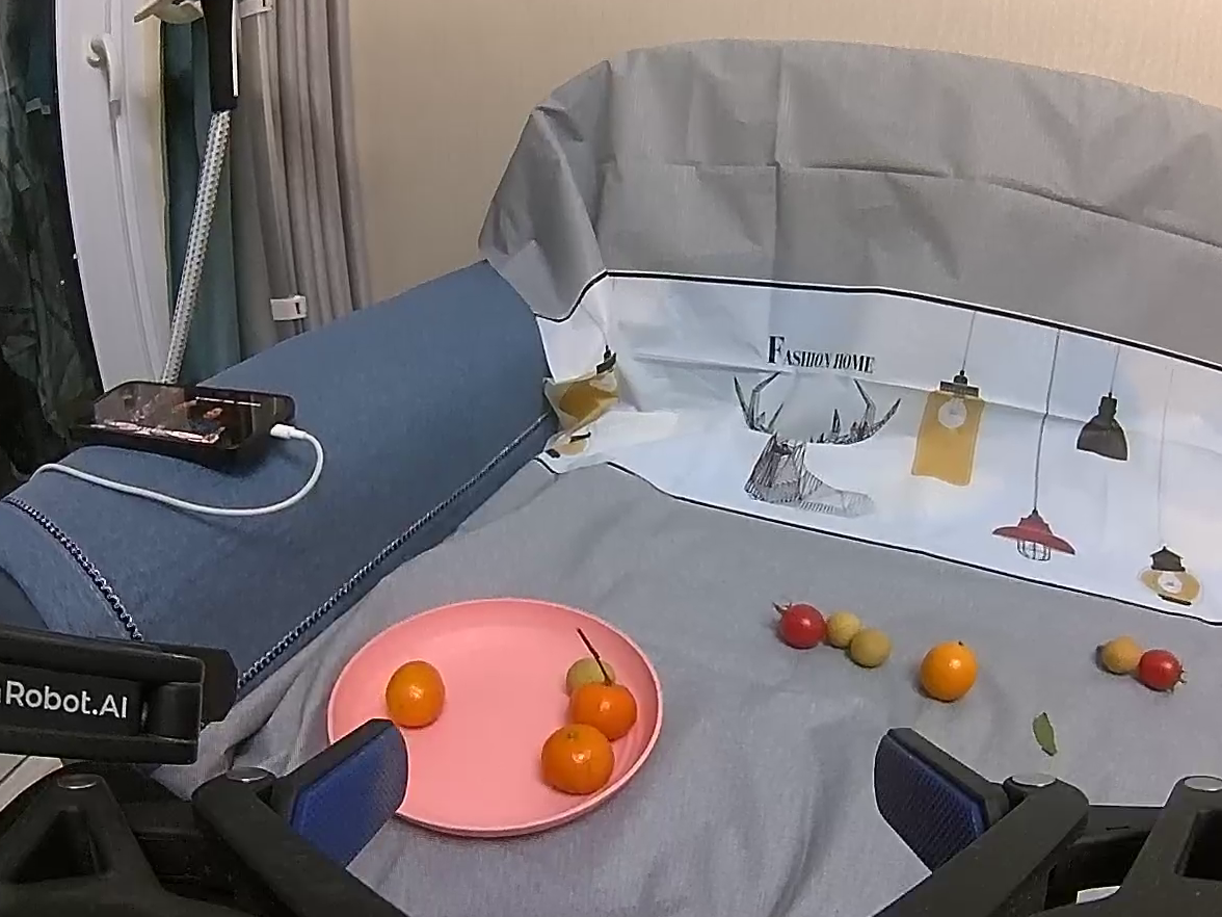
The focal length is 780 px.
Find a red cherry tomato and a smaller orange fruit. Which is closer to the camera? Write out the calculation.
Red cherry tomato: at (802, 625), depth ≈ 53.1 cm
Smaller orange fruit: at (416, 696), depth ≈ 44.1 cm
Comparison: 44.1 < 53.1
Closer: smaller orange fruit
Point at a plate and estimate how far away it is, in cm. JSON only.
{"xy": [502, 658], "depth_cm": 50.4}
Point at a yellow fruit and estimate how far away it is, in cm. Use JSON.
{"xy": [1119, 658], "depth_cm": 48.8}
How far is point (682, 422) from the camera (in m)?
0.807
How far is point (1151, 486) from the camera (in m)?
0.660
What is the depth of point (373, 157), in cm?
106.1
